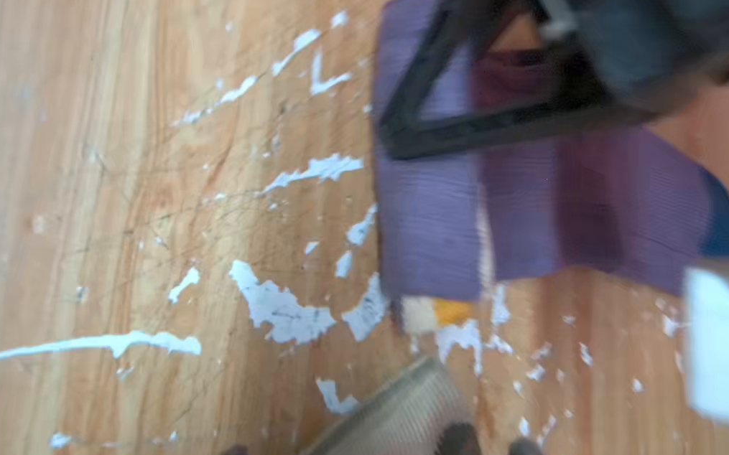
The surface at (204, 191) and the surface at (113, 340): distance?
4.5 cm
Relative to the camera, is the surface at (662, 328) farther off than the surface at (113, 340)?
yes
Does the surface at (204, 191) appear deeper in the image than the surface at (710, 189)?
no
